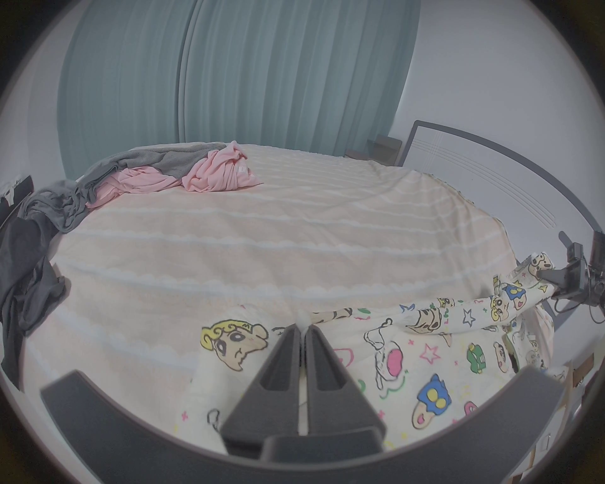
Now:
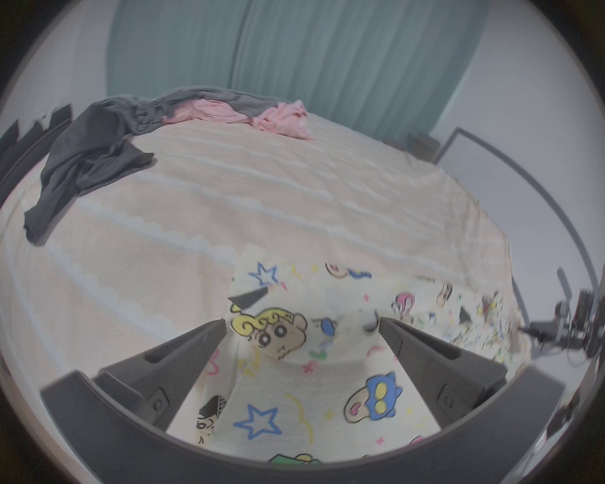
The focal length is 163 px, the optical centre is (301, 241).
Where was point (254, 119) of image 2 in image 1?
[183, 180]
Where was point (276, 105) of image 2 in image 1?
[206, 155]
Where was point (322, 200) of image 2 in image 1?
[267, 307]
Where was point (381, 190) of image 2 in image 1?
[354, 235]
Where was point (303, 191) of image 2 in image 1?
[237, 300]
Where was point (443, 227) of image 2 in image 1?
[438, 249]
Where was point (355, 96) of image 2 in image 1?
[306, 116]
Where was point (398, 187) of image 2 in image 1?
[374, 216]
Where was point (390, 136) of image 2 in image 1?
[350, 147]
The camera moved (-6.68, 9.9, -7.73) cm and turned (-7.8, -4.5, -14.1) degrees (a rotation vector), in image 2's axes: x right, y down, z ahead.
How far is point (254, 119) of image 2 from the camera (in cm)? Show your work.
In image 1: (183, 180)
Lens distortion: too large to triangulate
Depth ≈ 37.6 cm
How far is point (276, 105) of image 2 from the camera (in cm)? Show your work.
In image 1: (206, 155)
Lens distortion: too large to triangulate
Depth ≈ 37.7 cm
